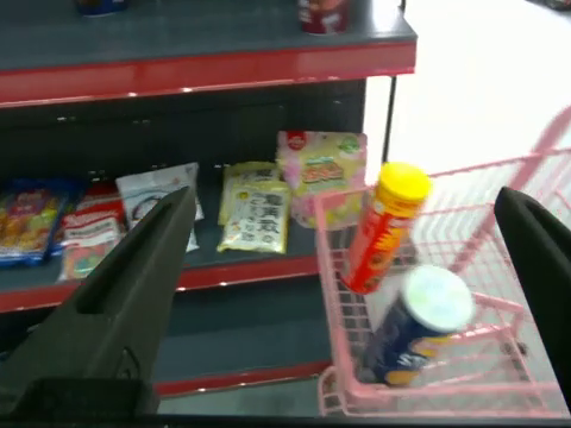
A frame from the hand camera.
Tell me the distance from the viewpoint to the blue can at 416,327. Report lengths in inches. about 12.8 in
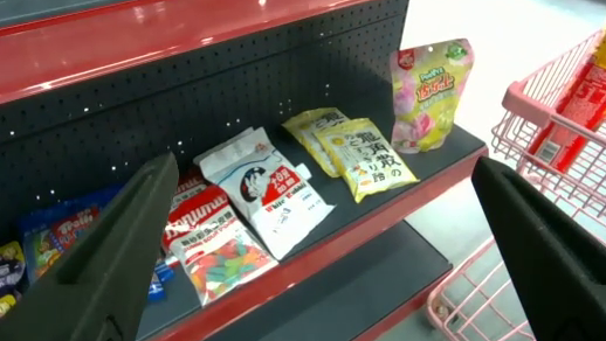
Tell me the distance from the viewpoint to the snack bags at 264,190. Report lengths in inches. about 24.9 in
